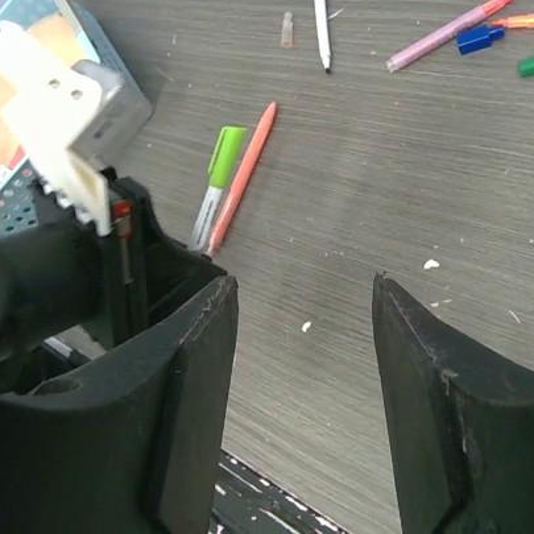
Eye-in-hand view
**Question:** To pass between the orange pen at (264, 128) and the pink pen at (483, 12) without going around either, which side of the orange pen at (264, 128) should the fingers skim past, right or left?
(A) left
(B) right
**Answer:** (B) right

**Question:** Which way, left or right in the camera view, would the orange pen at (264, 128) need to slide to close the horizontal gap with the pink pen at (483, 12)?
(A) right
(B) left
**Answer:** (A) right

